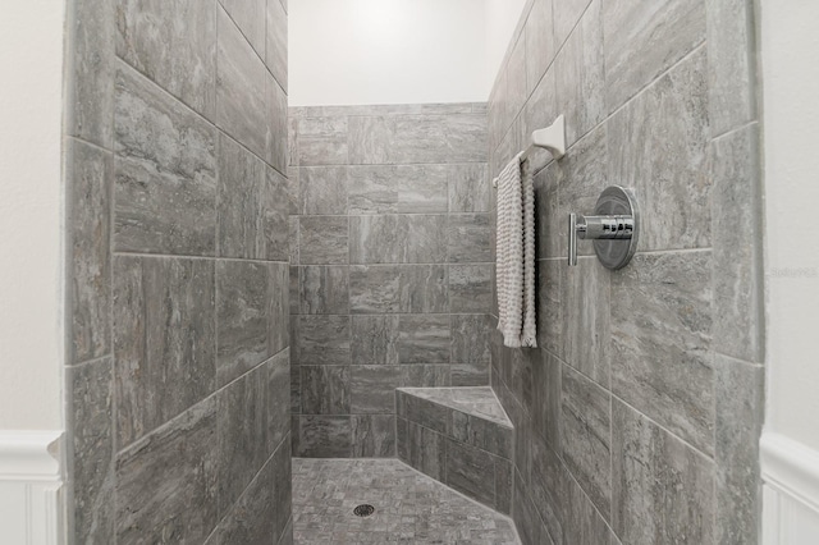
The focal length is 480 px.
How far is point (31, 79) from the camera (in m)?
0.686
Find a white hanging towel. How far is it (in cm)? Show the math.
Pixel: (517, 253)
Opposite edges: (517, 156), (517, 346)
Size in the image = 346 - 156 = 190 px
Physical size ≈ 58.5 cm
Distance = focal length × physical size / size in the image = 480 × 58.5 / 190 = 147.8 cm
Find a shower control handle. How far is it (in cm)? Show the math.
Pixel: (607, 228)
Opposite edges: (573, 265), (632, 193)
Size in the image = √((632 - 573)² + (265 - 193)²) = 93 px
Physical size ≈ 18.3 cm
Distance = focal length × physical size / size in the image = 480 × 18.3 / 93 = 94.5 cm
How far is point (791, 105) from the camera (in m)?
0.615
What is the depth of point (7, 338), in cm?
69.6
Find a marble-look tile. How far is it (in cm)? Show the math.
Pixel: (737, 246)
Opposite edges: (737, 131), (740, 358)
Size in the image = √((740 - 737)² + (358 - 131)²) = 227 px
Physical size ≈ 32.0 cm
Distance = focal length × physical size / size in the image = 480 × 32.0 / 227 = 67.7 cm
